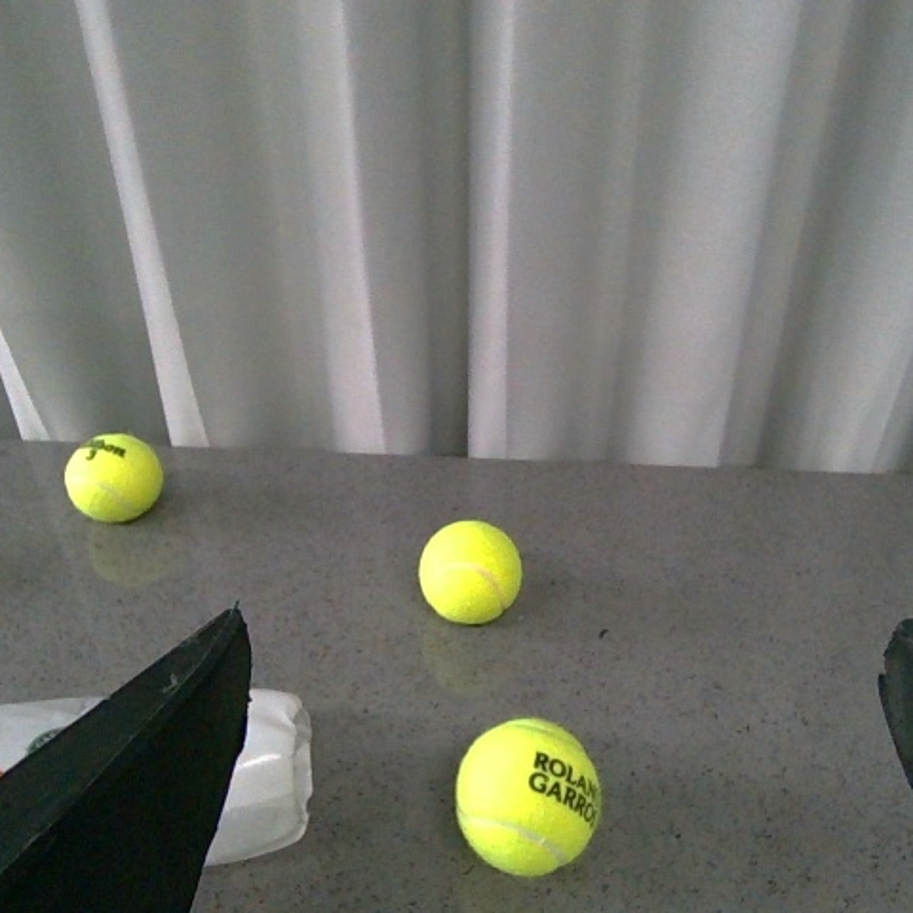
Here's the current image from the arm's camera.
How wide does the ball at (525, 778) measure? I need it in cm. The real-world width of the ball at (525, 778) is close to 6.7 cm.
